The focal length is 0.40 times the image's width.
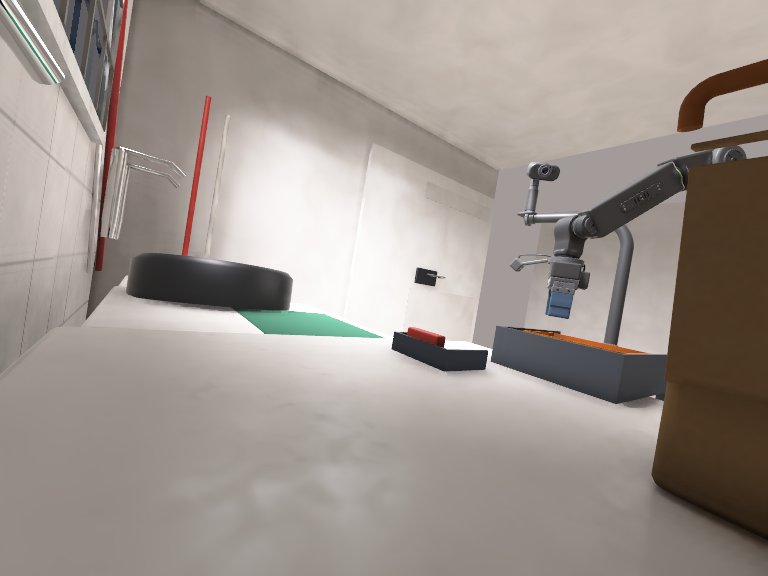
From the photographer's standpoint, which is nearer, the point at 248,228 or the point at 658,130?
the point at 248,228

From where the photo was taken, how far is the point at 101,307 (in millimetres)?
628

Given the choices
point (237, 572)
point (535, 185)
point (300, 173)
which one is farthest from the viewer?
point (300, 173)

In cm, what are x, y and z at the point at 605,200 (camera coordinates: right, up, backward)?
(44.4, 17.5, -65.6)

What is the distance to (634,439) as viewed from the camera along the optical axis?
10.37 inches

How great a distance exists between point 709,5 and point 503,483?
2.682 meters

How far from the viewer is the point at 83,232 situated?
5.118ft

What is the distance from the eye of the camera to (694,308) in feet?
0.583

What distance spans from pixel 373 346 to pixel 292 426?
11.05 inches

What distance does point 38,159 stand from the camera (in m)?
0.845

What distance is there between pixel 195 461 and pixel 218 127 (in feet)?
8.989

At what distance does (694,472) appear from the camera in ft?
0.575

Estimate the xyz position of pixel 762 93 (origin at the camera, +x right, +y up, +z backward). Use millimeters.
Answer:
(2543, 1307, -2199)

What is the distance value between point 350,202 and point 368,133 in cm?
67.3

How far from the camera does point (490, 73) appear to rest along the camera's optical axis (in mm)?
2430

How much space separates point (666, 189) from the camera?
0.668 metres

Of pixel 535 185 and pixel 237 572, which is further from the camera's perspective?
pixel 535 185

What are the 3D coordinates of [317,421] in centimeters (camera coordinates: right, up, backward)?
(-4.2, -8.3, -20.5)

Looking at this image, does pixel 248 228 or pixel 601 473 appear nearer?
pixel 601 473

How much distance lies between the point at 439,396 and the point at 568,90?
9.913 feet

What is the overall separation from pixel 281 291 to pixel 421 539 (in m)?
0.896

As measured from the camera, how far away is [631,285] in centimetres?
470.8

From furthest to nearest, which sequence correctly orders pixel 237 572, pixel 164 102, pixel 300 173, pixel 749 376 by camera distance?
pixel 300 173 > pixel 164 102 > pixel 749 376 > pixel 237 572
